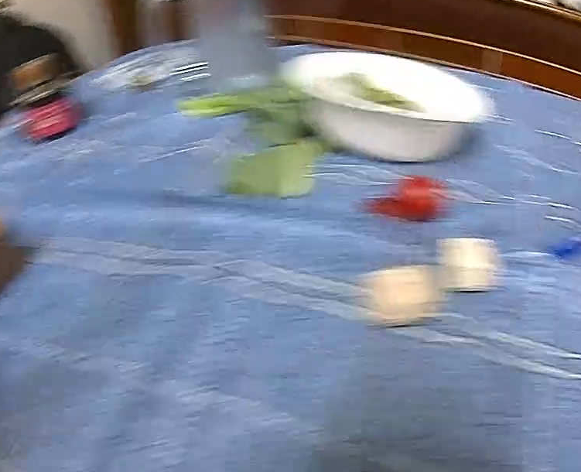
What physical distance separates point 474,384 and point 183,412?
134 mm

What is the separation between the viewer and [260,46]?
43.0 centimetres

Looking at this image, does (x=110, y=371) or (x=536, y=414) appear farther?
(x=110, y=371)

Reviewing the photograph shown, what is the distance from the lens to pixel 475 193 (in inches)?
12.68

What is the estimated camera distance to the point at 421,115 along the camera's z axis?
0.990 ft

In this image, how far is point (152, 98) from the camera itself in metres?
0.51

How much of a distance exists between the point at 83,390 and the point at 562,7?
92.0 cm

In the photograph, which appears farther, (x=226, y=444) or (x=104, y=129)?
(x=104, y=129)

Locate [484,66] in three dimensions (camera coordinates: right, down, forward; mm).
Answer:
(365, -344, 820)

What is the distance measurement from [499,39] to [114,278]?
817 mm

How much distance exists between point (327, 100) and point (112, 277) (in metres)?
0.19

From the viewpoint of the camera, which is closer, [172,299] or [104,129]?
[172,299]

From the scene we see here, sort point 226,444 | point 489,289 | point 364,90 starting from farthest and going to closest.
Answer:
point 364,90
point 489,289
point 226,444

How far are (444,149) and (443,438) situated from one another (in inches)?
9.02

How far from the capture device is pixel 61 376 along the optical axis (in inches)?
8.38

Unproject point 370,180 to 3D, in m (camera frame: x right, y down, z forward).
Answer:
(0.056, -0.041, 0.335)

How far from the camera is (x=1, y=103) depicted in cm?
111.3

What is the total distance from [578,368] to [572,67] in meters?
0.76

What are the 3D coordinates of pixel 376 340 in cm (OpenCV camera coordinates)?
(4.2, 4.9, 22.2)

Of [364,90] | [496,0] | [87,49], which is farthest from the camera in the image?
[87,49]

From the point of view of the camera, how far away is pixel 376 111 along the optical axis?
1.032 ft

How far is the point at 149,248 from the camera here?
11.33 inches

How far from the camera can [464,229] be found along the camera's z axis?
11.37 inches
